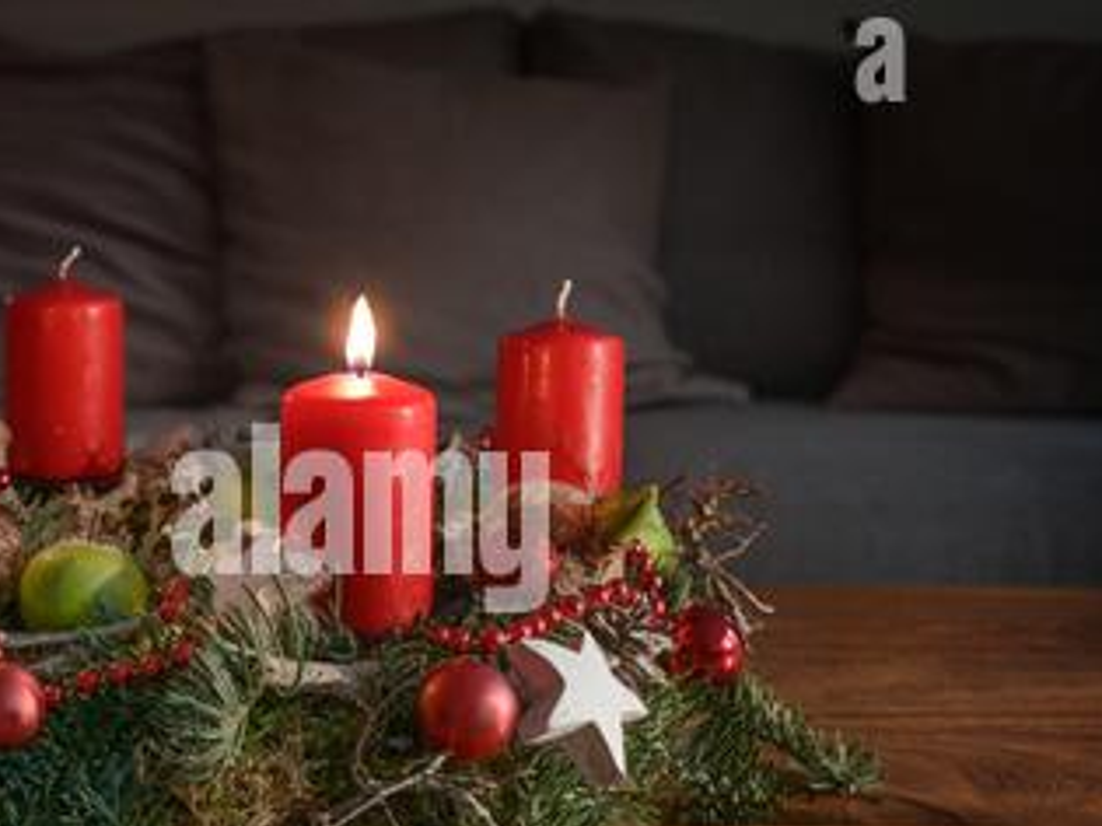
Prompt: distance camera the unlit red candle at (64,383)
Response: ~145.9 cm

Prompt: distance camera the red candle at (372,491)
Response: ~126.2 cm

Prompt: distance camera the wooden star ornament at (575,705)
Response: ~121.3 cm

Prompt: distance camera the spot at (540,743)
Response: ~122.8 cm

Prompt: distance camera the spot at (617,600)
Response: ~127.5 cm

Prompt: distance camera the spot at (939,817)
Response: ~131.8 cm

